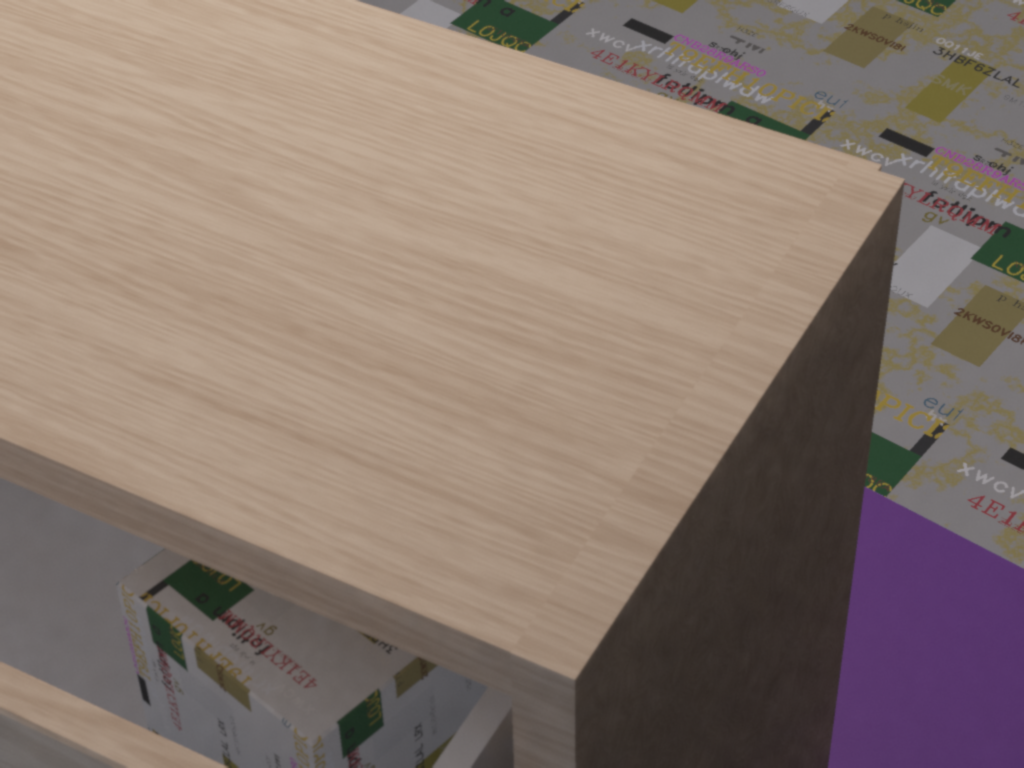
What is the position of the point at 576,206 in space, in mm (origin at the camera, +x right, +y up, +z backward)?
(17, 48, -610)

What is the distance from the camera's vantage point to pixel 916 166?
6.903ft

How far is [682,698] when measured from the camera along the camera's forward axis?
1.922 feet

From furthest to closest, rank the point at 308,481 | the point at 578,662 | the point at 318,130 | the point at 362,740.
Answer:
the point at 318,130
the point at 362,740
the point at 308,481
the point at 578,662

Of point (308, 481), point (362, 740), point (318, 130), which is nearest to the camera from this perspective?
point (308, 481)

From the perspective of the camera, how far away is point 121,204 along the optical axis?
61.4 centimetres

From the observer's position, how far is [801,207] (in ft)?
1.993

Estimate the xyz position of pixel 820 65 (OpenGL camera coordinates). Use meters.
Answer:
(0.303, 0.313, -2.217)

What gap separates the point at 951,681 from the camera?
3.021 feet

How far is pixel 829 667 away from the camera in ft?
2.450

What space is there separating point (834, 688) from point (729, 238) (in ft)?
0.740

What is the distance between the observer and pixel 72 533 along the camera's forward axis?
0.743 meters

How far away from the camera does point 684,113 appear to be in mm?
637

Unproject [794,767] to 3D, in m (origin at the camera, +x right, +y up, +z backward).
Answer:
(0.094, -0.127, -0.750)

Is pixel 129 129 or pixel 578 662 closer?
pixel 578 662

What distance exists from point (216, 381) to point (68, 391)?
0.121 ft

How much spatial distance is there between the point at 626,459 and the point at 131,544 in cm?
25.0

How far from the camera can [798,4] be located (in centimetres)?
229.0

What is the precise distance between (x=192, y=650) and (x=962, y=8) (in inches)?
71.96

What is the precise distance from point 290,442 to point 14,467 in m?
0.070

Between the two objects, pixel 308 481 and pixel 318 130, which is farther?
pixel 318 130
